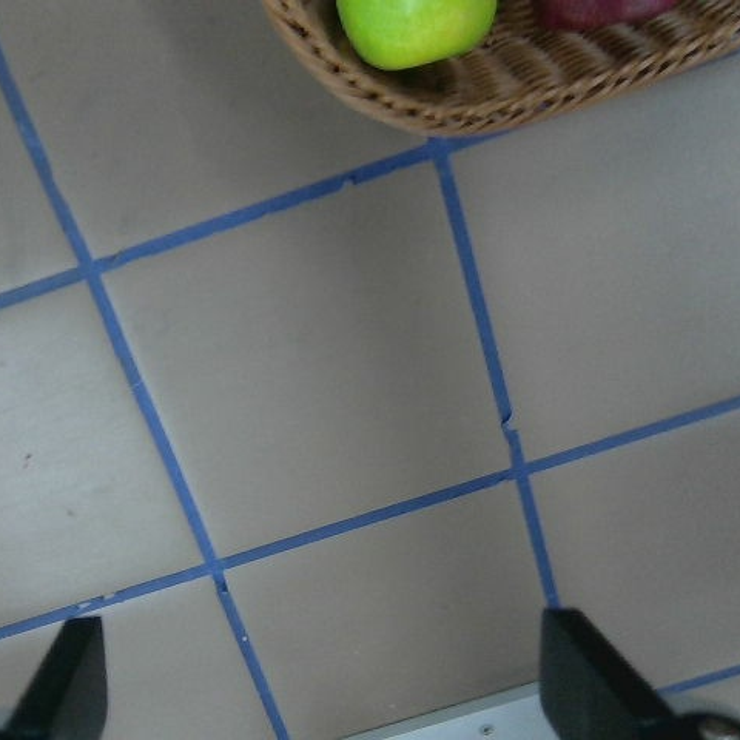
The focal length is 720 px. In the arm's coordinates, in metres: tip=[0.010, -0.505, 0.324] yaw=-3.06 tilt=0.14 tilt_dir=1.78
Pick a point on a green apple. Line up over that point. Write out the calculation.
Green apple: pixel (396, 34)
Spot straight below the gripper: (274, 334)
Error right in the picture ≈ 0.062 m
Error up in the picture ≈ 0.168 m
Picture right, in the arm's axes = (cos(yaw), sin(yaw)) = (cos(-3.06), sin(-3.06)) = (-0.997, -0.082)
Picture up, in the arm's axes = (-sin(yaw), cos(yaw)) = (0.082, -0.997)
Move = error right × picture right + error up × picture up = 0.062 × (-0.997, -0.082) + 0.168 × (0.082, -0.997) = (-0.048, -0.173) m
Target = tip + move = (0.010, -0.505) + (-0.048, -0.173) = (-0.038, -0.678) m
Distance to move = √((-0.048)² + (-0.173)²) = 0.180 m
Already lined up (within 0.02 m)? 0.180 ≥ 0.02, so no
